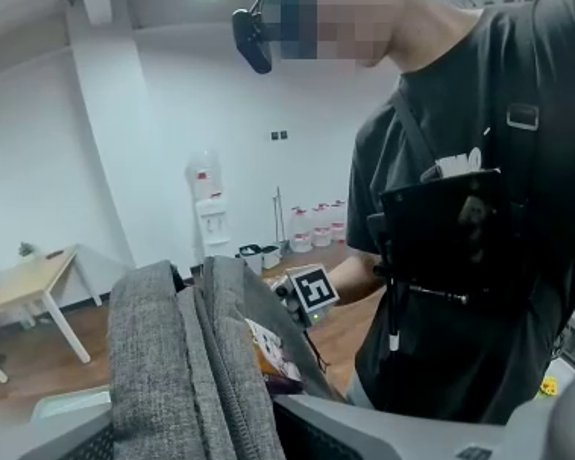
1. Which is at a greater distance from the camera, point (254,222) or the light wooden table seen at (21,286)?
point (254,222)
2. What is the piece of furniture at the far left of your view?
A light wooden table
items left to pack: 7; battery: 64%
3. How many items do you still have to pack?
I have 7 items left to pack.
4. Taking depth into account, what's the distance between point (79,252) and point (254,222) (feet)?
about 7 ft
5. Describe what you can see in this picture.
A person in a dark T-shirt wearing a headset and a chest-mounted device stands behind a grey fabric bag in a white-walled room with a wooden floor, with a water dispenser and large bottles in the background.
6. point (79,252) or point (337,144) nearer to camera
point (79,252)
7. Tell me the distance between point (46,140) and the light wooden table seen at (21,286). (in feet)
about 4 ft
